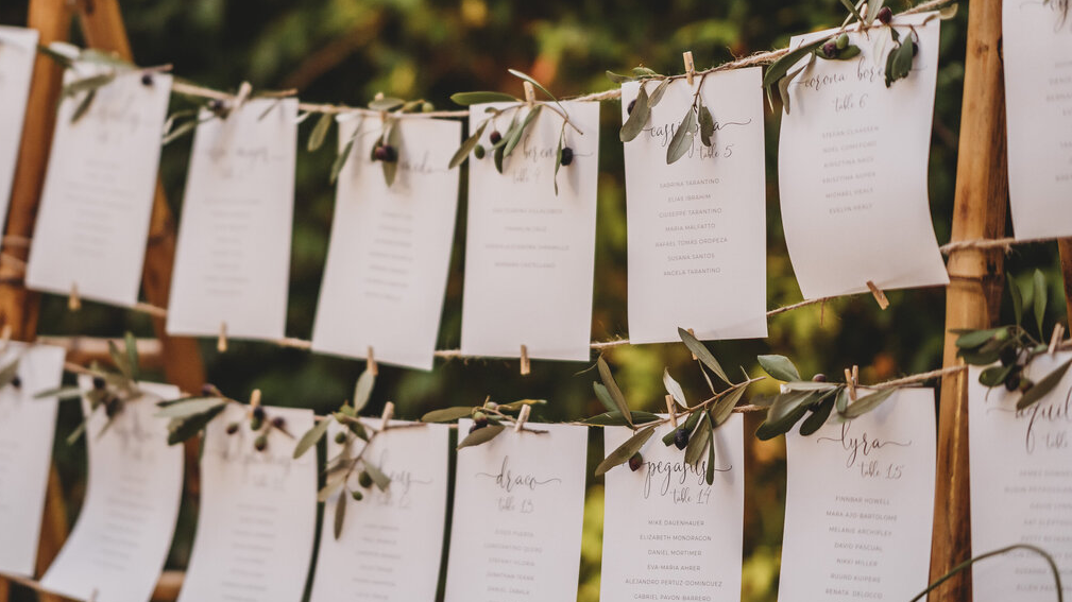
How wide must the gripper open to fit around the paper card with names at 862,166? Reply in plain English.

The real-world width of the paper card with names at 862,166 is close to 10.5 centimeters.

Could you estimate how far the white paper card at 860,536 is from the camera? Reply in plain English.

The camera's distance to the white paper card at 860,536 comes out to 95.7 centimeters.

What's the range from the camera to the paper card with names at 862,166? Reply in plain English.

The camera sees the paper card with names at 862,166 at a depth of 94.8 centimeters.

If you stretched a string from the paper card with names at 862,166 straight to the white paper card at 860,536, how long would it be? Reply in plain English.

Measured point to point, the paper card with names at 862,166 and the white paper card at 860,536 are 26.8 centimeters apart.

